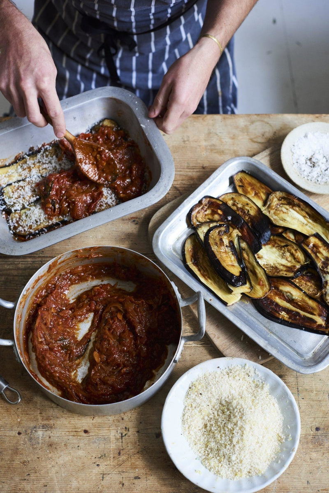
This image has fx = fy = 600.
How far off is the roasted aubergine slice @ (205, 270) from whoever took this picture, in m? 0.887 m
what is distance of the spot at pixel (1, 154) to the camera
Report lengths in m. 0.963 m
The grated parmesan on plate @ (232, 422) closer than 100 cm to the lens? yes
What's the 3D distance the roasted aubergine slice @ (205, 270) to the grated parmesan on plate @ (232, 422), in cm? 22.0 cm
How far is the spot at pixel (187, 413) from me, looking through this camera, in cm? 80.1 cm
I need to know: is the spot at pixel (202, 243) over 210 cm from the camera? no
